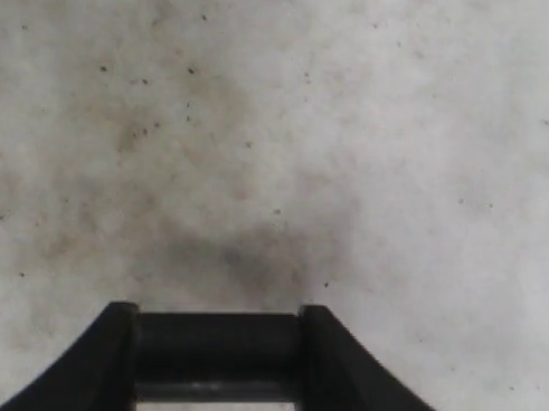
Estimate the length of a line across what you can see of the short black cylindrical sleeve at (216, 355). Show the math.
True span: about 1.7 cm
Edges: (216, 314), (216, 401)
Span in the image = 401 - 314 = 87 px
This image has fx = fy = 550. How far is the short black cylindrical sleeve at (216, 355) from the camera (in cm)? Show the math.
Depth = focal length * true span / span in the image = 550 * 1.7 / 87 = 10.7 cm
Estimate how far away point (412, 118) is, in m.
0.136
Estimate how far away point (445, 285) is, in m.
0.142
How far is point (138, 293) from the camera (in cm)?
14.4
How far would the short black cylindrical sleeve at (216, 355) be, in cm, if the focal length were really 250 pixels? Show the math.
Depth = focal length * true span / span in the image = 250 * 1.7 / 87 = 4.9 cm
